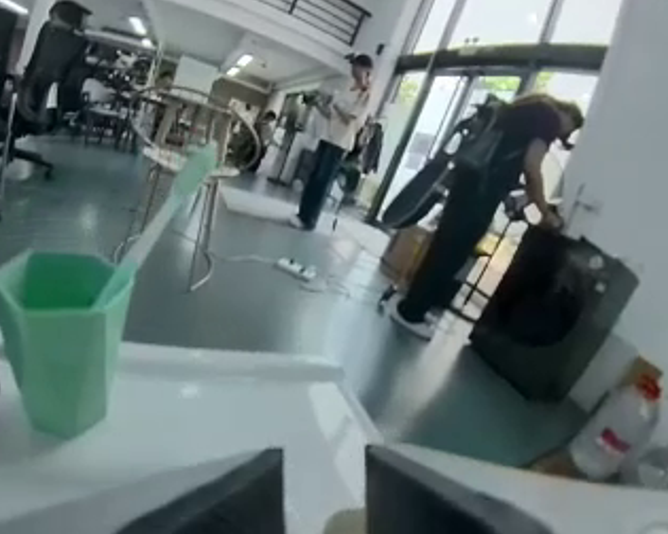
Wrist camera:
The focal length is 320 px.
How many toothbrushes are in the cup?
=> There is one toothbrush in the cup.
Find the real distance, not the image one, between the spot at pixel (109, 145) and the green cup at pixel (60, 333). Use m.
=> 4.70m.
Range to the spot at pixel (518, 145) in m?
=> 1.36m.
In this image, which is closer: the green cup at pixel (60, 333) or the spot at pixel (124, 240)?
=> The green cup at pixel (60, 333).
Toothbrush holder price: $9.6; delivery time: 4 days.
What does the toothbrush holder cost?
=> $9.6
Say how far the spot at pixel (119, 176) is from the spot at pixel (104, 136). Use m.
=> 2.30m.
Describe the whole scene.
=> This is a tilted view of a bright indoor workspace with a shiny floor, tall windows, chairs and some equipment. A cup holding a brush sits on a white surface in front, with dark gripper jaws at the bottom edge. Further back, one person leans over a dark front-loading machine while another stands near the windows.
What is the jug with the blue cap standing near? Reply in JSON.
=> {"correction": "The jug's cap is red, not blue.", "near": "a cardboard box"}
